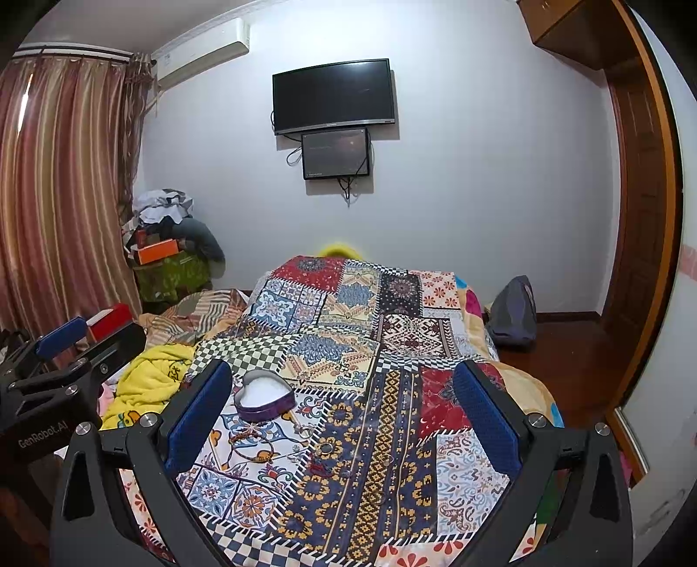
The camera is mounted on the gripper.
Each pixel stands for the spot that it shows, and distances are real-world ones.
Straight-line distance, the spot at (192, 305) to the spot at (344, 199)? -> 1.060 meters
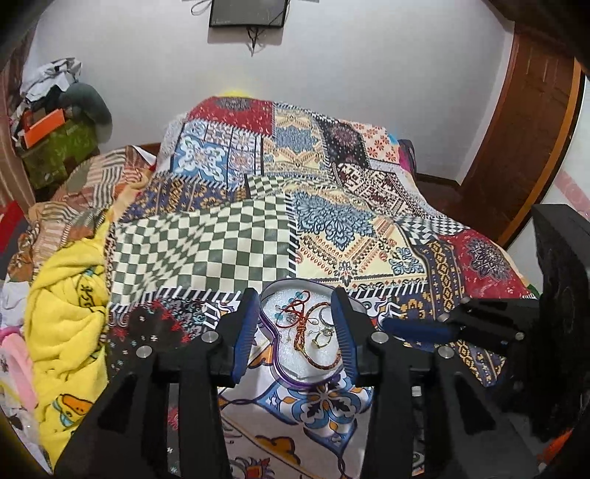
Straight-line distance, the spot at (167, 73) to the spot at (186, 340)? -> 1.434 meters
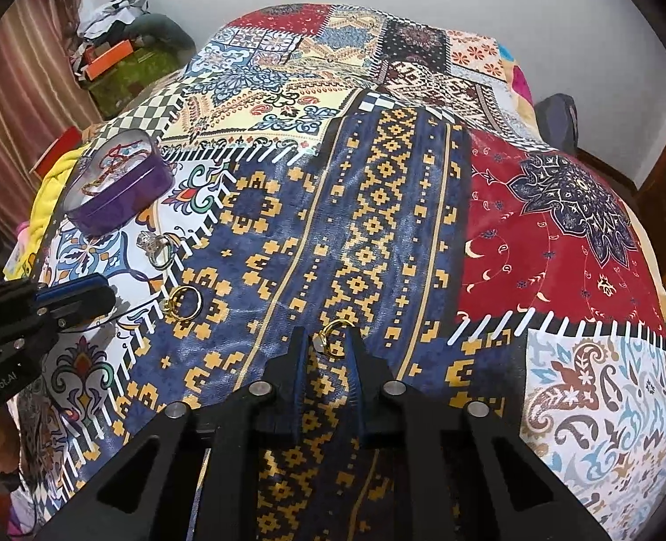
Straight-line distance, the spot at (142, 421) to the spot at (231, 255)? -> 0.107 meters
